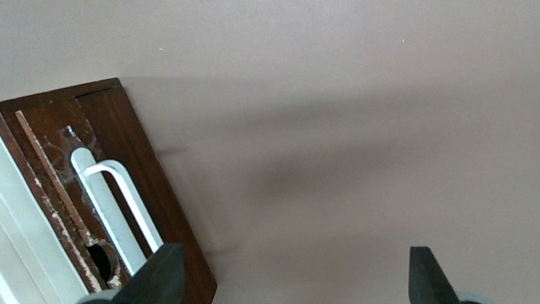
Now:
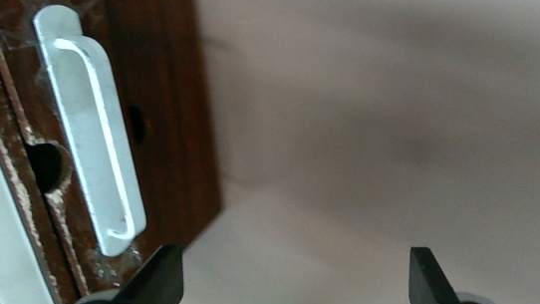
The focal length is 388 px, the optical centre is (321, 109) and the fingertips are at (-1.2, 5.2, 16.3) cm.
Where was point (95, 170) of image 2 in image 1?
[133, 256]
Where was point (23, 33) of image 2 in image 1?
[68, 170]
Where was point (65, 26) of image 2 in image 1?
[87, 160]
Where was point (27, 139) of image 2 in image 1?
[88, 241]
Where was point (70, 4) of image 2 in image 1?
[84, 146]
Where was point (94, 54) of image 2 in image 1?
[115, 167]
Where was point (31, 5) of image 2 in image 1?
[66, 152]
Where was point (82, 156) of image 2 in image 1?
[122, 247]
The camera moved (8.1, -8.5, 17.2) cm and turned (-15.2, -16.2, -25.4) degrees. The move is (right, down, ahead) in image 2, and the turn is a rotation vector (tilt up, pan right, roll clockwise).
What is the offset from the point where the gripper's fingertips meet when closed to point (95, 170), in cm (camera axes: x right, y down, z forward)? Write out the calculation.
Match in image 1: (133, 256)
Lens distortion: small
Corrected for the turn = (133, 256) rotated by (15.2, 16.2, 25.4) degrees = (240, 82)
Parallax in x = 240 - 95 = 145 px
Pixels from centre = 240 - 321 = -81 px
Depth = (focal length · move right - pixels from centre · move ahead) / parallax = (388 · 8.1 - (-81) · 17.2) / 145 = (3142.8 - (-1393.2)) / 145 = 4536 / 145 = 31.3 cm
Right of the camera ≈ -18.5 cm
Down from the camera ≈ 5.0 cm
Offset = (right, down, depth) - fingertips = (-18.5, 5.0, 31.3) - (-1.2, 5.2, 16.3) = (-17.3, -0.2, 15.0) cm
Between the fingers? no
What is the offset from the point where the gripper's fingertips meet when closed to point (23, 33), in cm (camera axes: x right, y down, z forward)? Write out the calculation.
Match in image 1: (68, 170)
Lens distortion: small
Corrected for the turn = (68, 170) rotated by (15.2, 16.2, 25.4) degrees = (216, -13)
Parallax in x = 216 - 23 = 193 px
Pixels from centre = 216 - 321 = -105 px
Depth = (focal length · move right - pixels from centre · move ahead) / parallax = (388 · 8.1 - (-105) · 17.2) / 193 = (3142.8 - (-1806)) / 193 = 4948.8 / 193 = 25.6 cm
Right of the camera ≈ -19.9 cm
Down from the camera ≈ -5.1 cm
Offset = (right, down, depth) - fingertips = (-19.9, -5.1, 25.6) - (-1.2, 5.2, 16.3) = (-18.7, -10.3, 9.3) cm
Between the fingers? no
